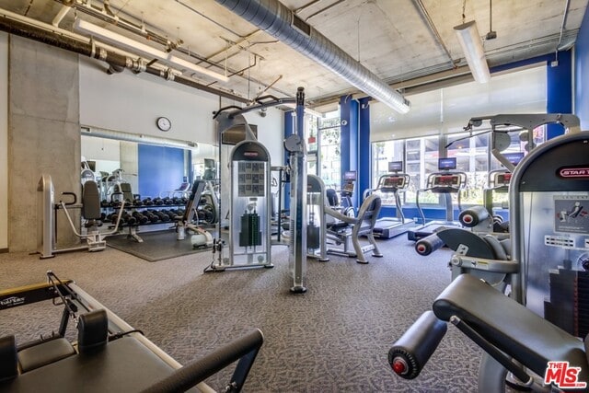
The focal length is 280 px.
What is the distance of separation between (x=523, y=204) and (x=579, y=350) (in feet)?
2.99

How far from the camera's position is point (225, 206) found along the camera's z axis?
8.22 metres

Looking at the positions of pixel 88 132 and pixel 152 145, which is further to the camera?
pixel 152 145

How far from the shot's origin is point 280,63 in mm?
6578

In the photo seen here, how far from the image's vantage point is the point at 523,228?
5.53 feet

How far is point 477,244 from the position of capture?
184 cm

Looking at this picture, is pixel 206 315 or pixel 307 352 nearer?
pixel 307 352

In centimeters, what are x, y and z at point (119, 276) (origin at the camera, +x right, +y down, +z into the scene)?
(-232, 106, 374)

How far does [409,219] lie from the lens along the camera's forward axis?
833 cm

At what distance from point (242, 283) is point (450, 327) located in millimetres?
2305

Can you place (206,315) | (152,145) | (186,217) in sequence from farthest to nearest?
1. (152,145)
2. (186,217)
3. (206,315)

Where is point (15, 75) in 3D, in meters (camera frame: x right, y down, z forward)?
(-4.85, -2.11, 4.91)

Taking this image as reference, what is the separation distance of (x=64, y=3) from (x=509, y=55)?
8343mm

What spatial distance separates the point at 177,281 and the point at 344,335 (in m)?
2.31

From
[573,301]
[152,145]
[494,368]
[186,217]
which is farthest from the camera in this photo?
[152,145]

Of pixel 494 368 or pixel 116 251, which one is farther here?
pixel 116 251

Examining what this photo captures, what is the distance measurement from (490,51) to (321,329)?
6860 mm

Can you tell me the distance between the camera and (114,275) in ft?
12.4

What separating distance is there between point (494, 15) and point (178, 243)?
23.6 ft

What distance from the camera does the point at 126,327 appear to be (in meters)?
1.37

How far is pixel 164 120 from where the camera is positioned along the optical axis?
23.5 feet

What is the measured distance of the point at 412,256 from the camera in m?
4.95

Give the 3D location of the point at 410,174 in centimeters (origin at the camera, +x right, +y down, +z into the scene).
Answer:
(363, -69, 881)
